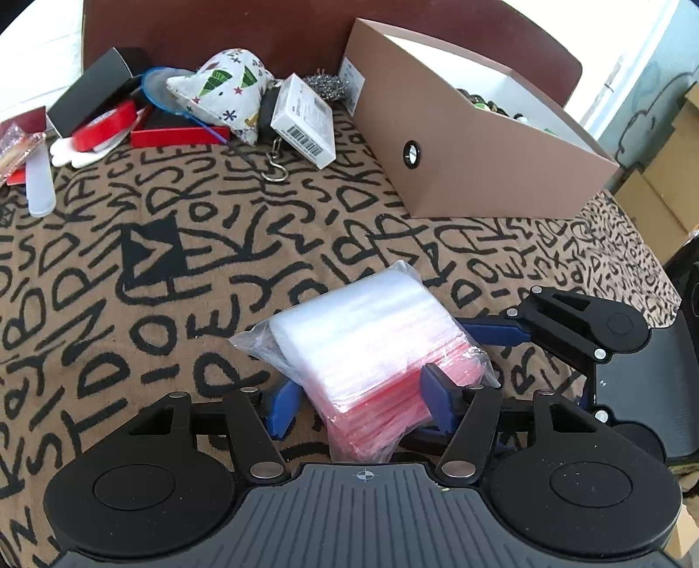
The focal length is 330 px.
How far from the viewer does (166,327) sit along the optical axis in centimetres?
15.9

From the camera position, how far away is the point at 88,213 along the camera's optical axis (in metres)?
0.177

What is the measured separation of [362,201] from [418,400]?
0.592 ft

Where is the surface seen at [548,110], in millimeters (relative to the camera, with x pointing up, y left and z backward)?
(293, -292, -390)

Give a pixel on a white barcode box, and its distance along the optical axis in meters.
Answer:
(304, 120), 0.248 meters

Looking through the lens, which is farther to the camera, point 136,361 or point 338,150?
point 338,150

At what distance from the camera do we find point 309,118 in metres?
0.263

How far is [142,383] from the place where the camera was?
0.450ft

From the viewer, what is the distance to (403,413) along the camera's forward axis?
14.3 cm

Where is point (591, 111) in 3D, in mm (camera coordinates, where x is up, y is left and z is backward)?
(512, -632, -625)

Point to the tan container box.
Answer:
(472,144)

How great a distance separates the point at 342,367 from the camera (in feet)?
0.477

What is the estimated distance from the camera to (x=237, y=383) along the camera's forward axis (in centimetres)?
15.6

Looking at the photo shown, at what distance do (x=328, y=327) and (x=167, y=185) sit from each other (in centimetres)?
18.2

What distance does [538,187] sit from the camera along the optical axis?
0.300 meters

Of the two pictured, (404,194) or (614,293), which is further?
(614,293)

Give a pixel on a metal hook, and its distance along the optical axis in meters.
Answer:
(273, 168), 0.263 meters

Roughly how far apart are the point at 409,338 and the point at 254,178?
180mm

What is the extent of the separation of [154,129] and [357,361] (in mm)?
275

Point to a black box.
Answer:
(94, 90)

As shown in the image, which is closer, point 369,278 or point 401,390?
point 401,390

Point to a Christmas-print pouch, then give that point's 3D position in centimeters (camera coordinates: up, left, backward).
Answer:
[223, 88], at (18.5, 12.3, -22.7)
